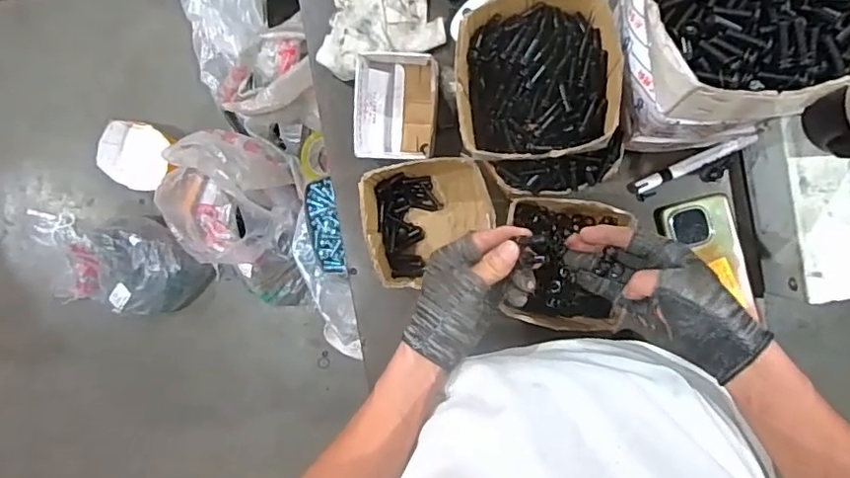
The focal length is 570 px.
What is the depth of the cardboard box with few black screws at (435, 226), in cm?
67.1
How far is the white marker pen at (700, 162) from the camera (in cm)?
65.3
